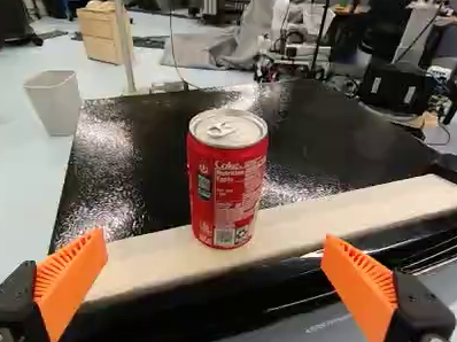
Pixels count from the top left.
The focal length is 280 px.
* **the can at <227, 138> depth from viewpoint:** 182 mm
* **the can at <227, 138> width, estimated:** 53 mm
* **real length of the can at <227, 138>:** 112 mm
